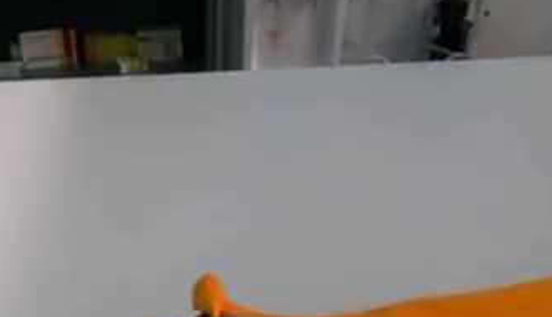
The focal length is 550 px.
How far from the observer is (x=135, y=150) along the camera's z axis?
0.467 metres

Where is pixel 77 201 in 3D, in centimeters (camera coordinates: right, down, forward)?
(-14.7, 3.1, 39.0)

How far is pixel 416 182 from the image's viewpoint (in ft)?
1.476

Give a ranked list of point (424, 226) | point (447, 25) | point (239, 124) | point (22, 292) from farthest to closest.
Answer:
1. point (447, 25)
2. point (239, 124)
3. point (424, 226)
4. point (22, 292)

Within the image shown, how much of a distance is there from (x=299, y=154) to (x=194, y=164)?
0.091 metres

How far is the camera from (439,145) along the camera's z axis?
510 mm

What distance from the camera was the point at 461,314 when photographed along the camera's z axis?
0.302m

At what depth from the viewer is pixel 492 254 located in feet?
1.224

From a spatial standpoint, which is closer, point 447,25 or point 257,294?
point 257,294

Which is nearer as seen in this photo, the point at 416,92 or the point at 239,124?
the point at 239,124

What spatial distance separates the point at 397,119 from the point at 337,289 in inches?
10.54

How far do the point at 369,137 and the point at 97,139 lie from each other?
0.805ft

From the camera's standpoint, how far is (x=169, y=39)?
69.57 inches

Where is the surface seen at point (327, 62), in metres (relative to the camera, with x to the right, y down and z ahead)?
(0.143, -0.277, 1.685)

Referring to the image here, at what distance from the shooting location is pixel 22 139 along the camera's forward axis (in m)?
0.477

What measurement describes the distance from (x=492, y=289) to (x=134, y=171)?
0.878 feet

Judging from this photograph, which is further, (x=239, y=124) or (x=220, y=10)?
(x=220, y=10)

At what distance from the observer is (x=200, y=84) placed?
24.34 inches

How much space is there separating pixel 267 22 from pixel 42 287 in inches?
53.88

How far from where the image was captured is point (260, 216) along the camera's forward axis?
1.288ft

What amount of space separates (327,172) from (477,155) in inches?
5.30

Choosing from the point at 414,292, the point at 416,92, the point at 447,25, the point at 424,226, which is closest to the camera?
the point at 414,292

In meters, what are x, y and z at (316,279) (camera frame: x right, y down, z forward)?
(0.023, 0.073, 0.335)
